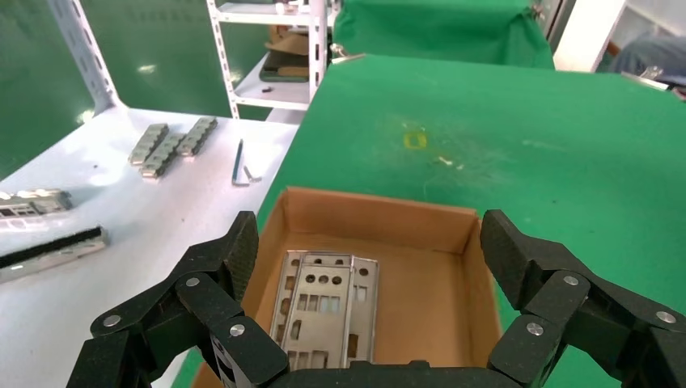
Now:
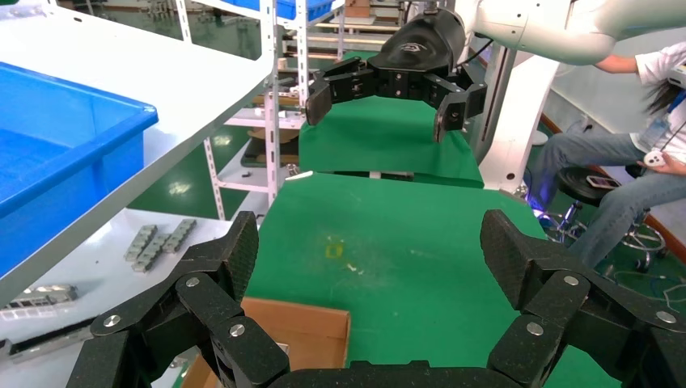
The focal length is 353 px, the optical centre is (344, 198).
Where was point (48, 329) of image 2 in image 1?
[36, 244]
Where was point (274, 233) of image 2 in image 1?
[329, 119]
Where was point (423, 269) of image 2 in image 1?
[549, 164]
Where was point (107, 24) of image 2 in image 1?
out of view
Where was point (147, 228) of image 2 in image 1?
[156, 127]
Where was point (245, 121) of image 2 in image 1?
[265, 17]
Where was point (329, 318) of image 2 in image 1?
[445, 220]
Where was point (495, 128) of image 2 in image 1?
[563, 29]
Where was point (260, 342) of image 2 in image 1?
on the gripper
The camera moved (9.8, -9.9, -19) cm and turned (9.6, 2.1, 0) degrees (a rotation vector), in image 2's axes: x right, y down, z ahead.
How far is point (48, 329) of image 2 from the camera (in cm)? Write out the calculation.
Same point in image 1: (36, 244)
Lens distortion: small
Corrected for the turn = (36, 244) rotated by (-9.6, -2.1, 0) degrees = (0, 309)
Parallax in x = 0 - 48 = -48 px
Pixels from centre = 0 - 344 = -344 px
Depth = (focal length * move right - pixels from centre * move ahead) / parallax = (353 * 9.8 - (-344) * (-19)) / (-48) = (3459.4 - 6536) / (-48) = -3076.6 / (-48) = 64.1 cm
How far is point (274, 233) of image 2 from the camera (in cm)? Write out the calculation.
Same point in image 1: (329, 119)
Lens distortion: small
Corrected for the turn = (329, 119) rotated by (-9.6, -2.1, 0) degrees = (316, 179)
Parallax in y = 179 - 233 = -54 px
Pixels from centre = 179 - 198 = -19 px
Depth = (focal length * move down - pixels from centre * move ahead) / parallax = (353 * (-9.9) - (-19) * (-19)) / (-54) = (-3494.7 - 361) / (-54) = -3855.7 / (-54) = 71.4 cm
